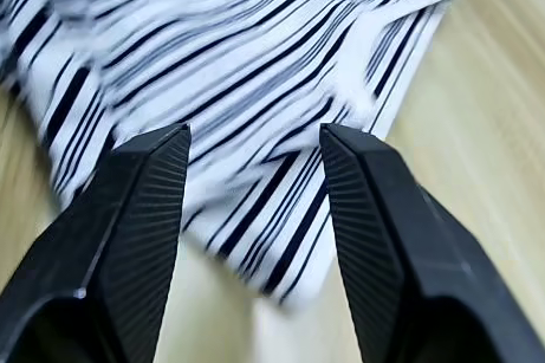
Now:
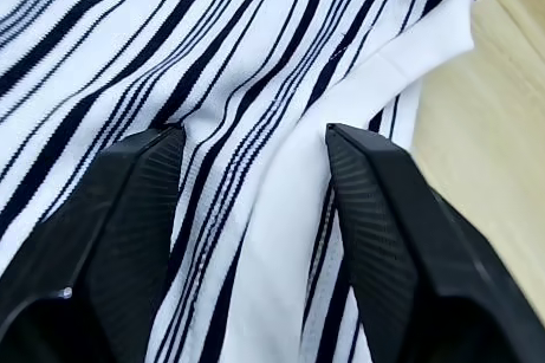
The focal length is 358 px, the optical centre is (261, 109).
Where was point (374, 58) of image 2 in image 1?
[395, 15]
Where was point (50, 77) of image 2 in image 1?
out of view
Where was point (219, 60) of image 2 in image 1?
out of view
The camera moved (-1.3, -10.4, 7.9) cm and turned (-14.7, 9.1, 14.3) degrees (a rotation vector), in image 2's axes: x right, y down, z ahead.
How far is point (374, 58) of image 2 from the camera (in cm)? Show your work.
Same point in image 1: (395, 15)
Lens distortion: small
Without the rotation = (395, 15) rotated by (14.7, -9.1, -14.3) degrees = (305, -112)
Shift in y = -112 - 58 = -170 px
Pixels from centre = -112 - 109 = -221 px
Depth = (focal length * move down - pixels from centre * move ahead) / shift = (358 * (-10.4) - (-221) * 7.9) / (-170) = (-3723.2 - (-1745.9)) / (-170) = -1977.3 / (-170) = 11.6 cm
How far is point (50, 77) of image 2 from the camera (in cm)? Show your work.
Same point in image 1: out of view, so can't triangulate
Depth ≈ 9.1 cm
